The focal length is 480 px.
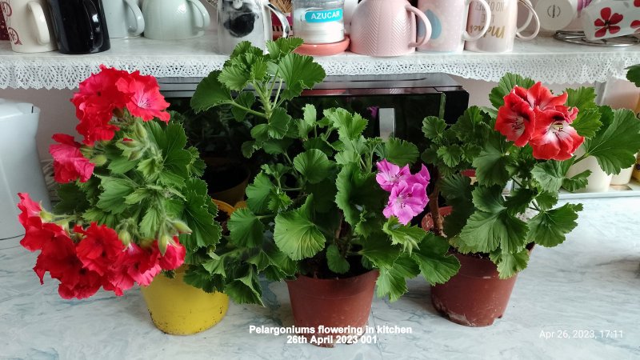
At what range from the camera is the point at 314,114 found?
0.75m

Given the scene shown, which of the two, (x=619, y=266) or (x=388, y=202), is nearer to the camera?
(x=388, y=202)

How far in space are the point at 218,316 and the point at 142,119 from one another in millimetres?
432

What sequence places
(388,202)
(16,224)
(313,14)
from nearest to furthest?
(388,202), (313,14), (16,224)

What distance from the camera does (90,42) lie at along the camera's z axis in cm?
94

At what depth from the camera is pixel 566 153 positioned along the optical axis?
592mm

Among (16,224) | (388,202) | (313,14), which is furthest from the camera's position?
(16,224)

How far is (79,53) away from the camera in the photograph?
0.94 metres

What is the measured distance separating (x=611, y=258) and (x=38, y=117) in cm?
127

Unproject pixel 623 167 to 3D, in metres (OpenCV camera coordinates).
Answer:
(0.44, -0.02, 0.70)

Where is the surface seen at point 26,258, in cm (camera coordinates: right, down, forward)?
(-63, 17, 104)

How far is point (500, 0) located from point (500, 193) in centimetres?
43

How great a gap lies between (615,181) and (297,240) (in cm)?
102

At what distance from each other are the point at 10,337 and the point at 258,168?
1.76ft

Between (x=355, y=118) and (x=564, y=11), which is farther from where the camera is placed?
(x=564, y=11)

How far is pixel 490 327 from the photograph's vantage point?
861 mm

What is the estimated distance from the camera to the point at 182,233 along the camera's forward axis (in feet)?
1.88

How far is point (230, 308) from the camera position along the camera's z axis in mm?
911

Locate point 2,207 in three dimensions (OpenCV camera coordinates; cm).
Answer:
(-69, 6, 105)

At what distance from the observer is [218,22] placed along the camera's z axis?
3.07 feet

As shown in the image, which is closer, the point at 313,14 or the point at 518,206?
the point at 518,206

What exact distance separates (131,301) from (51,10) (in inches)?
22.6

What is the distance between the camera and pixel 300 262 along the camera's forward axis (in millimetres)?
767
